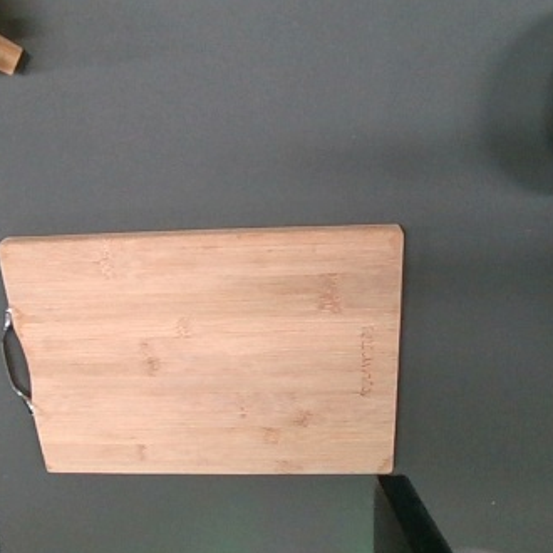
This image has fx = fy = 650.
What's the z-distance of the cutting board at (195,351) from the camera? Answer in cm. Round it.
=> Measured from the camera, the cutting board at (195,351) is 56 cm away.
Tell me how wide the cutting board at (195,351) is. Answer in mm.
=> The cutting board at (195,351) measures 325 mm across.
